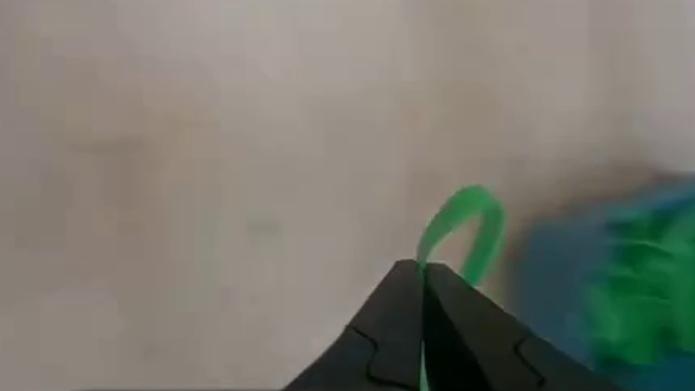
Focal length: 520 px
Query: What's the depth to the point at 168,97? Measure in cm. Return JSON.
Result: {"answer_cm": 19}
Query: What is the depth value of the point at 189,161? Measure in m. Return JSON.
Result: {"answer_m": 0.20}
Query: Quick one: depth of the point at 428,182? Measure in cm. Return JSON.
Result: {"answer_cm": 23}
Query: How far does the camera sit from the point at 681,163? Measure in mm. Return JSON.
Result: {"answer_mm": 282}
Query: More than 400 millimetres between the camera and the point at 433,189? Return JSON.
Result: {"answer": false}
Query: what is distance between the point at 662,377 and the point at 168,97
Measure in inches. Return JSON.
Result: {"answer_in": 10}
